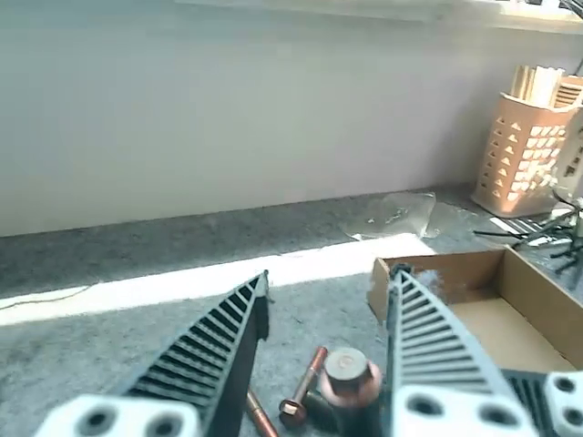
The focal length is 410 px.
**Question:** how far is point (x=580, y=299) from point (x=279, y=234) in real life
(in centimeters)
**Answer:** 33.7

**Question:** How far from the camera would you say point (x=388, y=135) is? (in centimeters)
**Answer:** 58.7

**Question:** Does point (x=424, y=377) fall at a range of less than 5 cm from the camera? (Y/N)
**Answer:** N

